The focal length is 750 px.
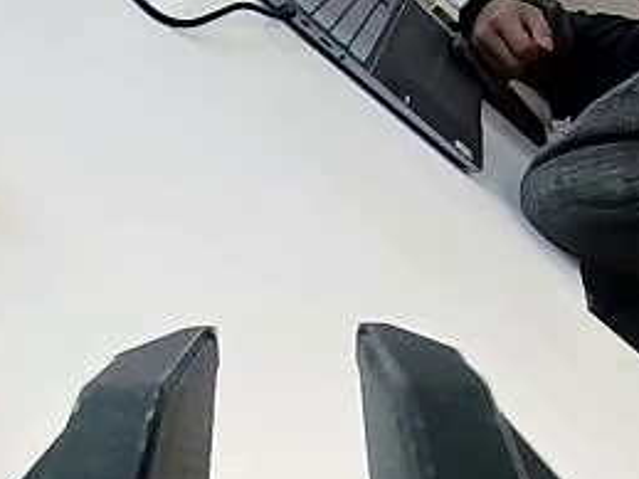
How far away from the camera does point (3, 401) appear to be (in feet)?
0.634

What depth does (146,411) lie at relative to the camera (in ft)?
0.229

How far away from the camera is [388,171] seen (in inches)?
18.73

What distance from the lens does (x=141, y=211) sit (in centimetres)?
28.9

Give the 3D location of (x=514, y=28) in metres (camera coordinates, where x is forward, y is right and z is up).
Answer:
(0.819, 0.205, 0.221)

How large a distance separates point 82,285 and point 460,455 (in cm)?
19.8

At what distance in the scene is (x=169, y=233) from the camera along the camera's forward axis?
290 mm

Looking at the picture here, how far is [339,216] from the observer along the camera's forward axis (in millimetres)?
390

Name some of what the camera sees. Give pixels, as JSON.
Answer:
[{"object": "laptop", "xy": [361, 6]}]

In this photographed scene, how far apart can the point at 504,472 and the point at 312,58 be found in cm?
48.5

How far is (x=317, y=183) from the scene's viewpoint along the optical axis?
39.8 centimetres

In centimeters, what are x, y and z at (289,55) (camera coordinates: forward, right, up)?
(50.5, -2.0, 12.0)

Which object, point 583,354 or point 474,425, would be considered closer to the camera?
point 474,425

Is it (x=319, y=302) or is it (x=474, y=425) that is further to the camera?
(x=319, y=302)

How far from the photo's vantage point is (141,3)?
0.410m

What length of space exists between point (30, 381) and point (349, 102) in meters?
0.353

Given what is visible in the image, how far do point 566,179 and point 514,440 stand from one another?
54.2cm
